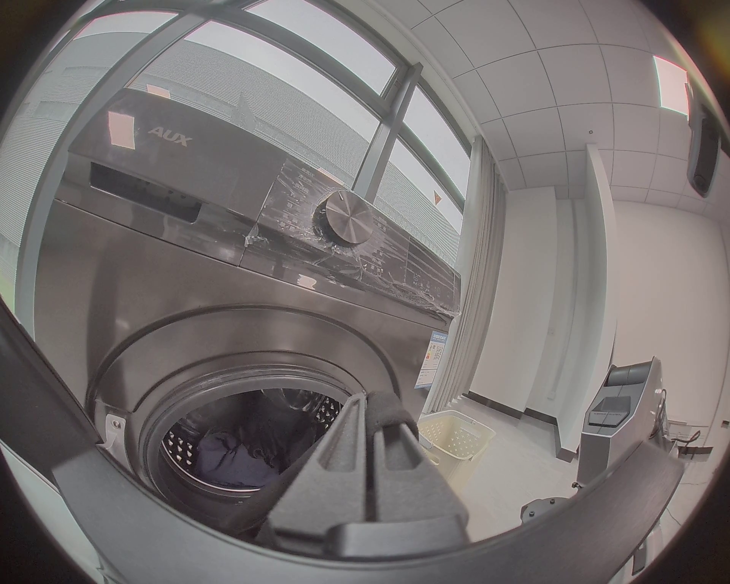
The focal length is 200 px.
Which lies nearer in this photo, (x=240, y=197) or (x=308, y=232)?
(x=240, y=197)

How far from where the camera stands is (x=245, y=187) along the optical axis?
0.136m

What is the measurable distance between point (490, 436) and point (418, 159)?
1.806 meters

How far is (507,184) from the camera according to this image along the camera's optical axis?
85.33 inches

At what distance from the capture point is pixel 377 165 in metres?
0.992

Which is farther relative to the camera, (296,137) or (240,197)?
(296,137)

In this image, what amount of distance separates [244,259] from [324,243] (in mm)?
74

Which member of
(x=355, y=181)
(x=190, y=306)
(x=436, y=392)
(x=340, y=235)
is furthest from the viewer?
(x=436, y=392)

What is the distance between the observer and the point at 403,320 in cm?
27.7

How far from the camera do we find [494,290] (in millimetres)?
2136

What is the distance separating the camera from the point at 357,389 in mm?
255

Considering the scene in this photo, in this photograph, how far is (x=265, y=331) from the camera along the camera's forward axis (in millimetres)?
175

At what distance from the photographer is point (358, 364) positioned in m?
0.248

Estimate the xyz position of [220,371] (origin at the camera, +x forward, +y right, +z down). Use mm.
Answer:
(151, -135, 76)

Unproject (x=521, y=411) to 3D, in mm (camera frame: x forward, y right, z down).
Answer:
(1598, 1743, 1341)

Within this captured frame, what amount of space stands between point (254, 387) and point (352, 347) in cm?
11.9

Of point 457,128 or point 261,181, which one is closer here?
point 261,181

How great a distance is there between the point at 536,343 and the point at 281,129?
9.401 ft

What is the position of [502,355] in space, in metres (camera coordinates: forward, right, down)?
(1.951, 1.610, 0.756)

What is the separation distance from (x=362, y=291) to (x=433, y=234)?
1532 millimetres

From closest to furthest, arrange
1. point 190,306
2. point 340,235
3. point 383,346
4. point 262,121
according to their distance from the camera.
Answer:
point 190,306 → point 340,235 → point 383,346 → point 262,121

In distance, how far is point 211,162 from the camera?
0.382 ft

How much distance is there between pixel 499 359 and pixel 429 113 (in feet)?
8.733
